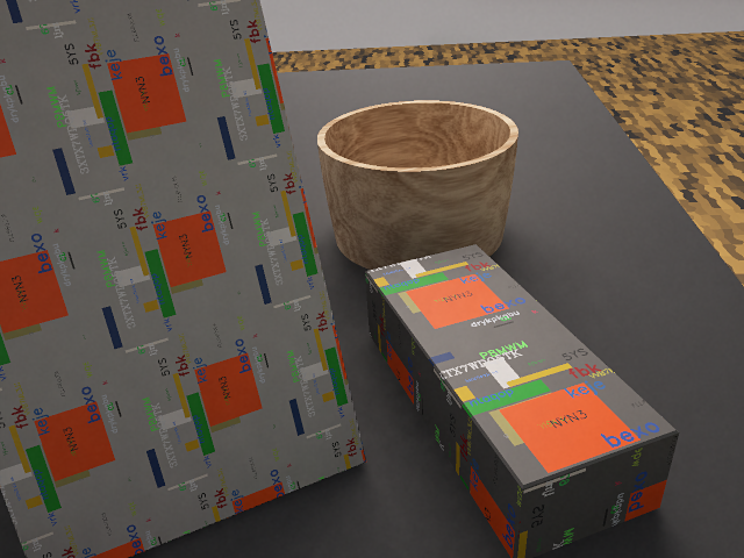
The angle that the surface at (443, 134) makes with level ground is 86 degrees.
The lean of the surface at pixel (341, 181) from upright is 3 degrees.
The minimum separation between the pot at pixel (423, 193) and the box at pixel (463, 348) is 3.3 centimeters.
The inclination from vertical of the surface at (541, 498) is 0 degrees.
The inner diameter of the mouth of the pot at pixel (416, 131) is 10.9 centimeters.
